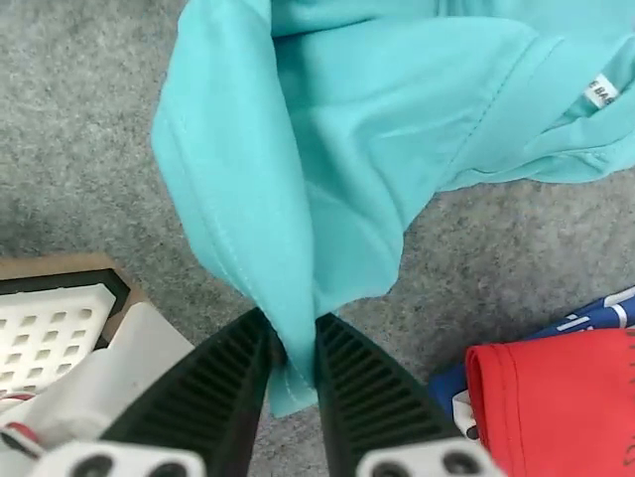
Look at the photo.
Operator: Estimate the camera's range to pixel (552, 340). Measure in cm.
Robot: 21.8 cm.
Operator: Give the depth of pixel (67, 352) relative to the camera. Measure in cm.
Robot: 18.5 cm.
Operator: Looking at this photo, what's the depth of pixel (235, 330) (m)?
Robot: 0.114 m.
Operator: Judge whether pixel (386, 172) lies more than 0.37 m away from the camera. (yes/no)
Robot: No.
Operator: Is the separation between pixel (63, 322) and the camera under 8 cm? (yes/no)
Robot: No.
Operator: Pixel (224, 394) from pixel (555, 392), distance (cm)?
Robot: 17.6 cm.
